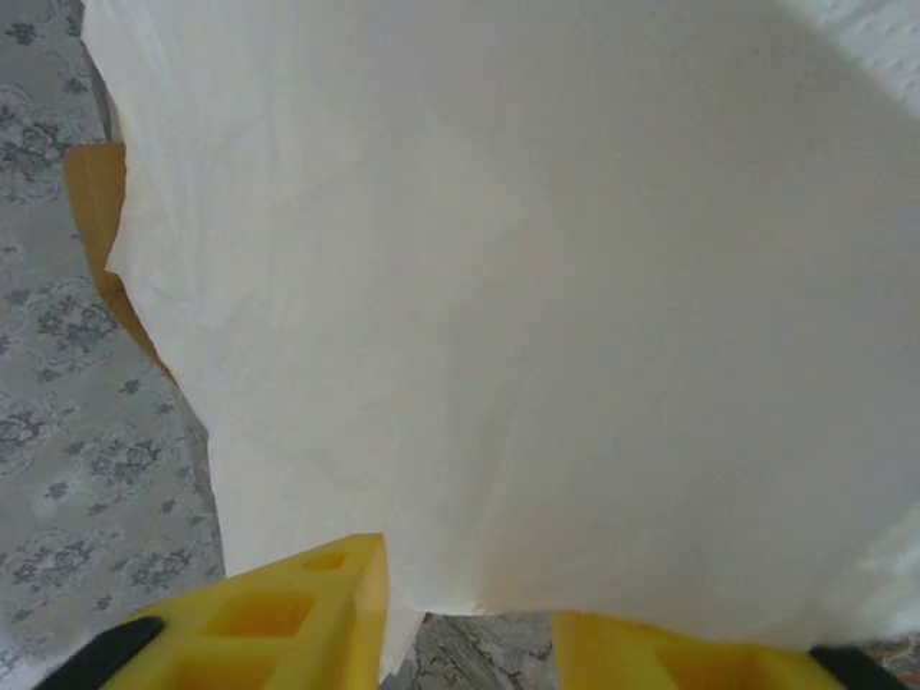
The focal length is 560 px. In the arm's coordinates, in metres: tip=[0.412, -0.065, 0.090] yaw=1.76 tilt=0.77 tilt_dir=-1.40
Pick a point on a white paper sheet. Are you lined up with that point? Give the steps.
White paper sheet: at (503, 288)
Where the gripper would land if lowered vertically: (502, 530)
Offset right in the image ≈ -0.013 m
Offset up in the image ≈ 0.039 m
Image right, in the arm's axes = (cos(yaw), sin(yaw)) = (cos(1.76), sin(1.76)) = (-0.188, 0.982)
Image up, in the arm's axes = (-sin(yaw), cos(yaw)) = (-0.982, -0.188)
Move = offset right × image right + offset up × image up = -0.013 × (-0.188, 0.982) + 0.039 × (-0.982, -0.188) = (-0.036, -0.020) m
New position = tip + move = (0.412, -0.065) + (-0.036, -0.020) = (0.376, -0.085) m
Distance to move = √((-0.036)² + (-0.020)²) = 0.041 m
Lined up (within 0.02 m)? 0.041 ≥ 0.02, so no
